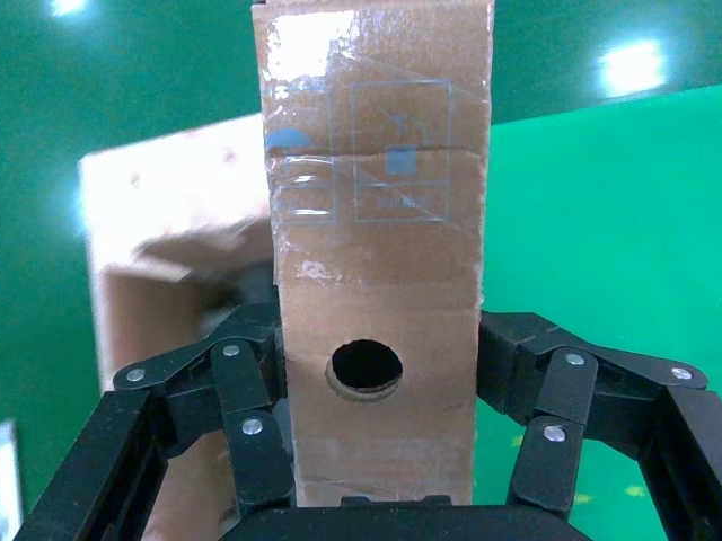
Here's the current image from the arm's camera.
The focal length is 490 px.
Operator: Camera-to-surface at (557, 64) range (inches)? A rough figure will do. Reply in plain English.
Robot: The surface at (557, 64) is at a depth of 24 in.
Operator: distance from camera to the surface at (554, 213) (inches)? A rough figure will do. Reply in plain English.
Robot: The range from the camera to the surface at (554, 213) is 24 in.
Operator: Quick sanity check: the surface at (624, 246) more than 40 in out from the camera? Answer yes or no.
Robot: No.
Operator: Estimate the camera's range to the surface at (580, 73). In inches, please. A rough figure will do. Reply in plain English.
Robot: The distance from the camera to the surface at (580, 73) is 23 in.
Operator: Estimate depth: the surface at (80, 239). In inches, please. A rough figure will do. Reply in plain English.
Robot: The distance from the camera to the surface at (80, 239) is 25 in.
